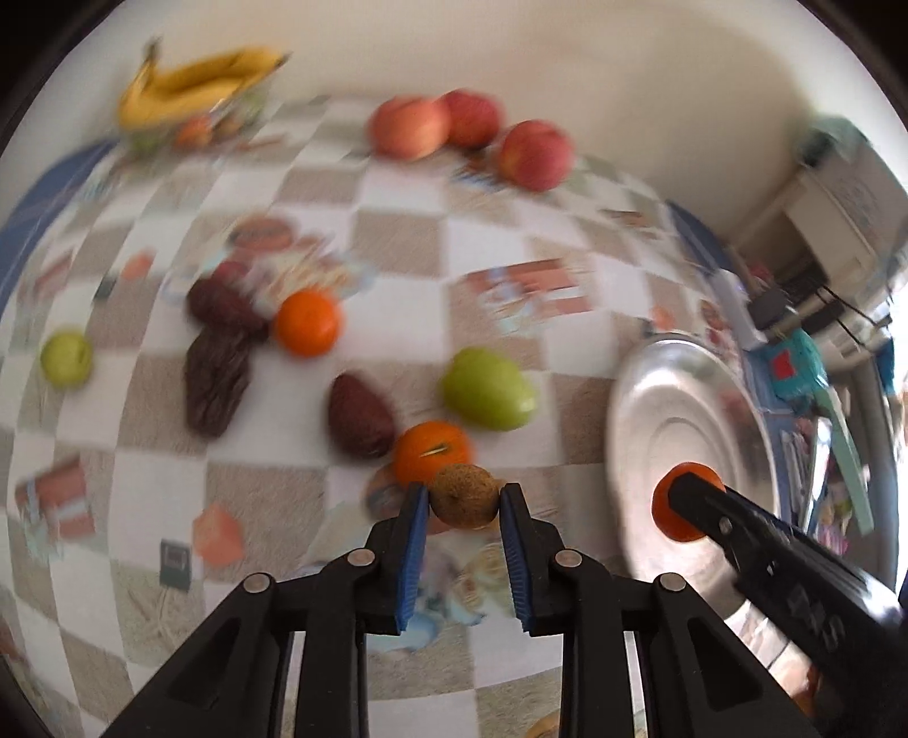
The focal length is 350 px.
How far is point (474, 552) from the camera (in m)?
0.160
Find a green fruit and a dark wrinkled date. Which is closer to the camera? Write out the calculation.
Green fruit: at (483, 385), depth ~ 16.0 cm
Dark wrinkled date: at (219, 367), depth ~ 13.0 cm
Comparison: 13.0 < 16.0
Closer to the camera: dark wrinkled date
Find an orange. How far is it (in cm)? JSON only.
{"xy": [310, 318], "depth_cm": 15.1}
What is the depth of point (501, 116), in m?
0.269
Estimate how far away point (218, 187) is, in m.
0.189
